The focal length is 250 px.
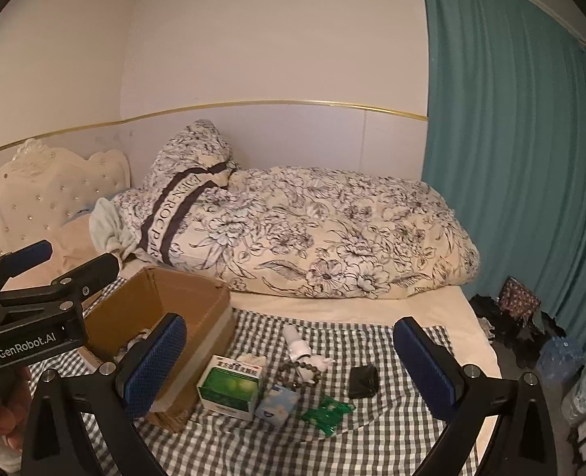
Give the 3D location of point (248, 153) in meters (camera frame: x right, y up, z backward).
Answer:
(-0.246, 0.475, -1.327)

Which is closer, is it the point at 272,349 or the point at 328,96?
the point at 272,349

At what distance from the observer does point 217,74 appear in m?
1.182

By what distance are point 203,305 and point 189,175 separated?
18.47 inches

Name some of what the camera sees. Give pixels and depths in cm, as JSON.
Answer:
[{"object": "checked cloth", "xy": [332, 453], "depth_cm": 27.6}, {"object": "green medicine box", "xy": [231, 389], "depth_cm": 32.7}]

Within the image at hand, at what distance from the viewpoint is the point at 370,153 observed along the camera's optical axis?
1186mm

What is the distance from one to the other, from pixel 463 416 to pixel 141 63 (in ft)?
6.915

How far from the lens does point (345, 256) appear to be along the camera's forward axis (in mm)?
658

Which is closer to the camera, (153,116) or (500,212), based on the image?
(500,212)

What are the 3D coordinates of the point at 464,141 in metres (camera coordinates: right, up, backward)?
(0.937, 0.536, -1.050)

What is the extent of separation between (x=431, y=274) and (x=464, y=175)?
86.9 centimetres

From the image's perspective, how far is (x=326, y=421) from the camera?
326 millimetres

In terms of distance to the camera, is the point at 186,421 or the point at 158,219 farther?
the point at 158,219

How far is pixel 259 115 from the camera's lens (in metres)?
1.232

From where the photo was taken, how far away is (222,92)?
4.005ft

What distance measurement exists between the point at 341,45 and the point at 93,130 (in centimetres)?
167.9

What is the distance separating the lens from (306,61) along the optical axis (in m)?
1.065

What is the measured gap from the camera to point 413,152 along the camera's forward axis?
1.127 meters
